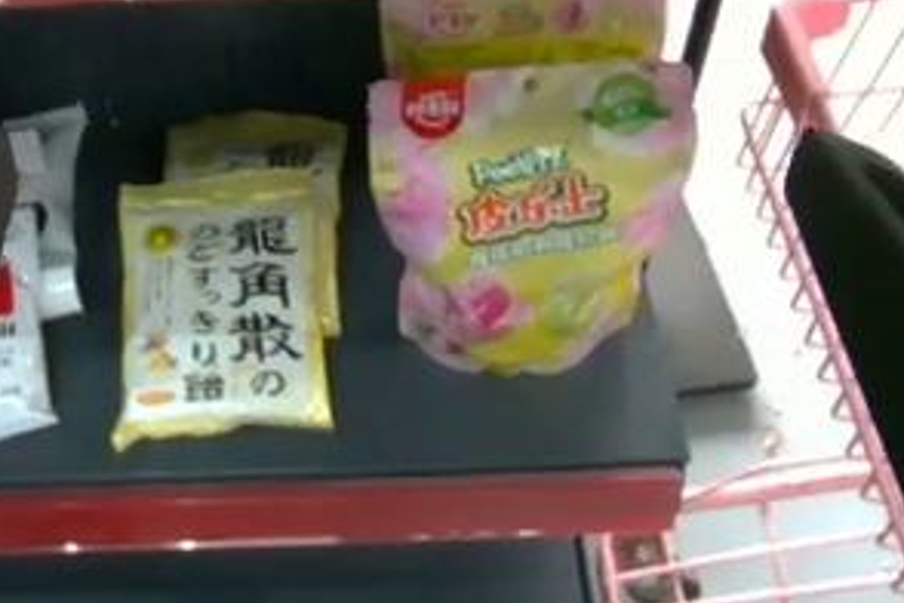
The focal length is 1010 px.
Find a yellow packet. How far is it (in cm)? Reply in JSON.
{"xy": [216, 235], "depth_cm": 67.3}
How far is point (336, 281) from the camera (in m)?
0.675
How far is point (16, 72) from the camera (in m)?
0.739
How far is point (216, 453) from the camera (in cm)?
60.1
